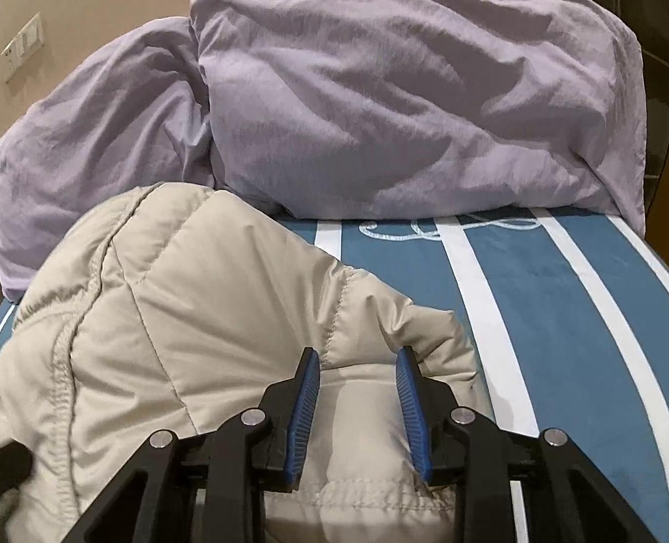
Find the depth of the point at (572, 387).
162 millimeters
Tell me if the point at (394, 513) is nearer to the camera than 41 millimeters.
No
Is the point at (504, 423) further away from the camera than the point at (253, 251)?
Yes
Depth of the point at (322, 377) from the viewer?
121 millimeters
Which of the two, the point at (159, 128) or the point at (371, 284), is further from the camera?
The point at (159, 128)
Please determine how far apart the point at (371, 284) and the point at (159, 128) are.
358 millimeters
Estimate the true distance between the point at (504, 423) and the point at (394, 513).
130 millimeters
